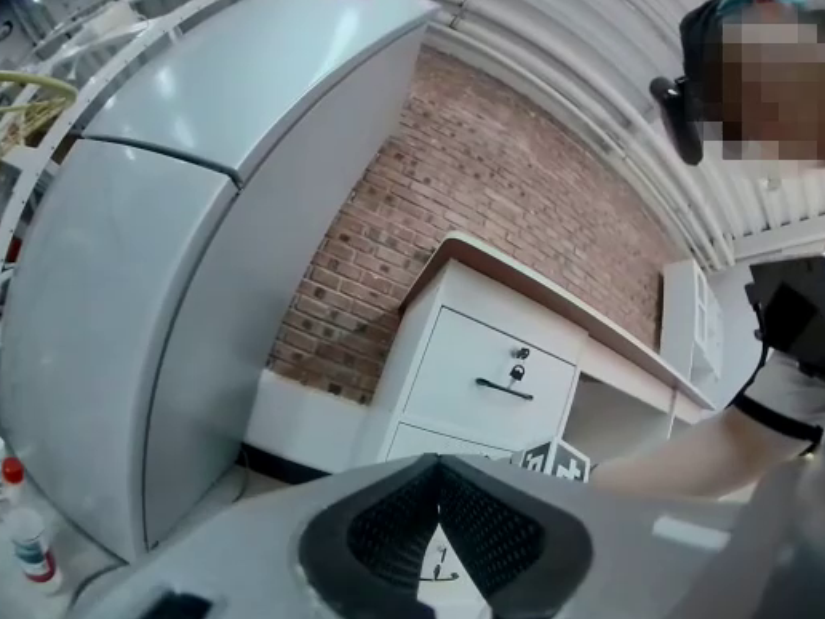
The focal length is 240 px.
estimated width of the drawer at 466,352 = 18.4 cm
